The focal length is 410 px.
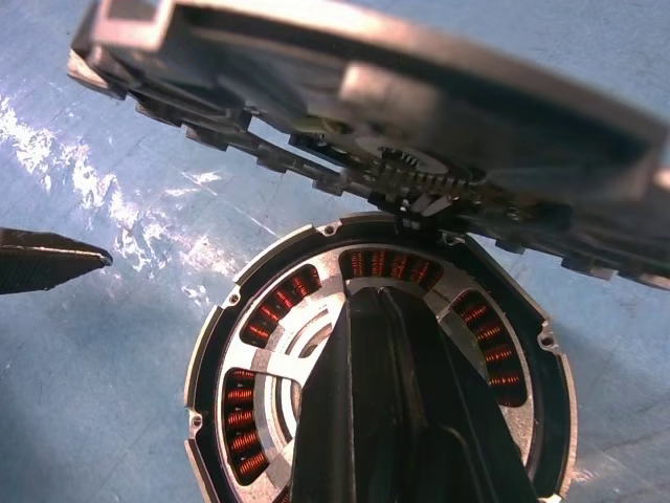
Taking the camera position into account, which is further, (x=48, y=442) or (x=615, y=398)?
(x=48, y=442)

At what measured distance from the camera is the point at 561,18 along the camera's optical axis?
20.2 cm

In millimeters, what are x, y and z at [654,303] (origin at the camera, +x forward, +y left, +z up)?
(137, -109, -17)

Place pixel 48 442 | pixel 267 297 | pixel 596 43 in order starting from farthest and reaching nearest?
pixel 596 43, pixel 48 442, pixel 267 297

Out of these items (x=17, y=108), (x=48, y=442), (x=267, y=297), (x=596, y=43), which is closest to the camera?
(x=267, y=297)

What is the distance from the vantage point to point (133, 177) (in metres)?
0.207

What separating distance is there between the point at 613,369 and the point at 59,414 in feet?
0.663

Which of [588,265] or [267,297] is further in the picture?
[267,297]

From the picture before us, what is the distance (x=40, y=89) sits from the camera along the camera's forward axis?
0.251 meters

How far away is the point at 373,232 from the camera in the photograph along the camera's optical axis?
4.04 inches

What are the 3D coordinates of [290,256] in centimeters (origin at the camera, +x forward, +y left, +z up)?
(10.7, 1.0, -0.1)

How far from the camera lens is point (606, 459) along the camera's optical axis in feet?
0.403

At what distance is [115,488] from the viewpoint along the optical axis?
0.475 feet

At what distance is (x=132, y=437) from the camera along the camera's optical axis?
152 mm

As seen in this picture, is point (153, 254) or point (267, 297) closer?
point (267, 297)

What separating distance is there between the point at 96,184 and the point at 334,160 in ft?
0.597

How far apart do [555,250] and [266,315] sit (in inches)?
2.68

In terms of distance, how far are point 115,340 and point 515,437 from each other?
0.502ft

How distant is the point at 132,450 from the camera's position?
150mm

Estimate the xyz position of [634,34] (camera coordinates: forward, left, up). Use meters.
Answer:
(0.190, -0.142, 0.102)

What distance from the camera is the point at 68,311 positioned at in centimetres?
18.0

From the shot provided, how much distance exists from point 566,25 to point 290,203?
0.161 metres

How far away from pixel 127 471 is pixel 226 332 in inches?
3.35
